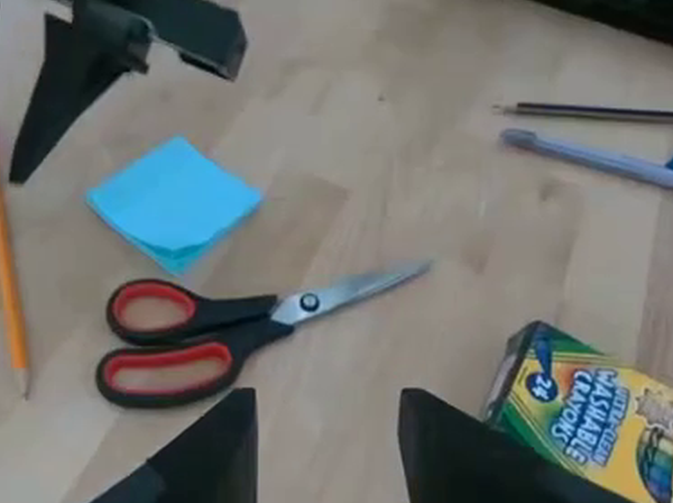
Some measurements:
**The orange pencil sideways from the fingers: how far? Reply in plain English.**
Probably 163 millimetres left.

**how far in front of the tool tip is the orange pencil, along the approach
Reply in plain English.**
Roughly 215 millimetres ahead of the tips.

